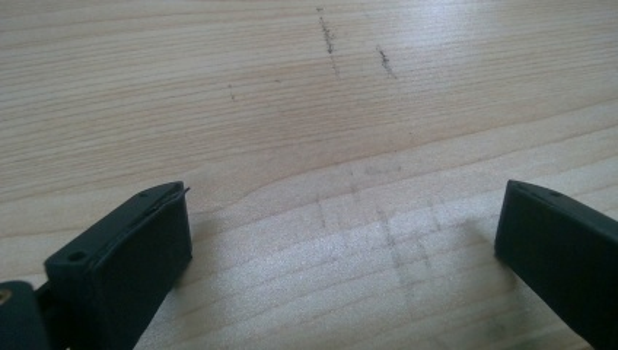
| Distance (the point at (493, 34), the point at (321, 251)) (centimeters) | 12.3 |
| Distance (the point at (455, 242), the point at (293, 78)) (centimeters) | 8.6 |
| Distance (the point at (268, 282), the point at (456, 175)) (centimeters) | 7.3 |
| nearer item, the point at (455, 242) vs the point at (493, 34) | point at (455, 242) |
| the point at (268, 282) camera depth (centimeters) | 9.7 |
| the point at (268, 124) depth value (centimeters) | 12.0 |
